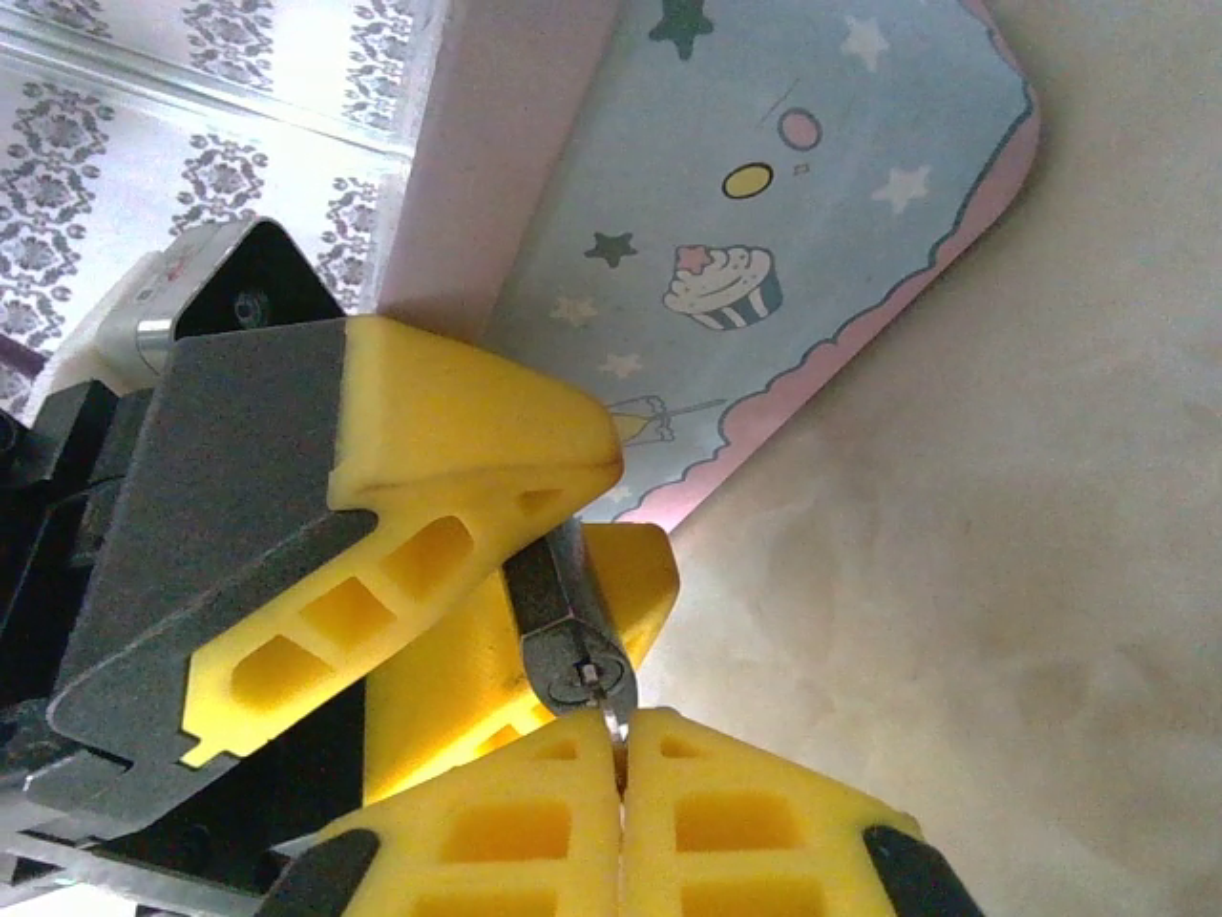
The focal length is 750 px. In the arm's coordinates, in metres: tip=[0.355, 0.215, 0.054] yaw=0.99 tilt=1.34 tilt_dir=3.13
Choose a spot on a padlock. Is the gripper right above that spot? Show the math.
Padlock: at (568, 660)
Where the gripper would land: (616, 750)
Offset right in the picture: about -0.001 m
Offset up in the picture: about 0.011 m
Picture right, in the arm's axes = (cos(yaw), sin(yaw)) = (cos(0.99), sin(0.99)) = (0.549, 0.836)
Picture up, in the arm's axes = (-sin(yaw), cos(yaw)) = (-0.836, 0.549)
Move = offset right * picture right + offset up * picture up = -0.001 * (0.549, 0.836) + 0.011 * (-0.836, 0.549) = (-0.010, 0.005) m
New position = tip + move = (0.355, 0.215) + (-0.010, 0.005) = (0.345, 0.220) m
Length of the move = sqrt((-0.010)^2 + 0.005^2) = 0.011 m
Lined up (within 0.02 m)? 0.011 < 0.02, so yes
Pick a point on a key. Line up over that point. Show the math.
Key: at (610, 719)
Where the gripper would land: (616, 750)
Offset right in the picture: about 0.008 m
Offset up in the picture: about 0.002 m
Picture right, in the arm's axes = (cos(yaw), sin(yaw)) = (cos(0.99), sin(0.99)) = (0.549, 0.836)
Picture up, in the arm's axes = (-sin(yaw), cos(yaw)) = (-0.836, 0.549)
Move = offset right * picture right + offset up * picture up = 0.008 * (0.549, 0.836) + 0.002 * (-0.836, 0.549) = (0.003, 0.008) m
New position = tip + move = (0.355, 0.215) + (0.003, 0.008) = (0.358, 0.223) m
Length of the move = sqrt(0.003^2 + 0.008^2) = 0.009 m
Lined up before the move (within 0.02 m)? 0.009 < 0.02, so yes
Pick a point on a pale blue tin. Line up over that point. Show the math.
Pale blue tin: at (802, 211)
Where the gripper would land: (616, 750)
Offset right in the picture: about 0.038 m
Offset up in the picture: about 0.061 m
Picture right, in the arm's axes = (cos(yaw), sin(yaw)) = (cos(0.99), sin(0.99)) = (0.549, 0.836)
Picture up, in the arm's axes = (-sin(yaw), cos(yaw)) = (-0.836, 0.549)
Move = offset right * picture right + offset up * picture up = 0.038 * (0.549, 0.836) + 0.061 * (-0.836, 0.549) = (-0.030, 0.065) m
New position = tip + move = (0.355, 0.215) + (-0.030, 0.065) = (0.325, 0.280) m
Length of the move = sqrt((-0.030)^2 + 0.065^2) = 0.072 m
Lined up before the move (within 0.02 m)? 0.072 >= 0.02, so no
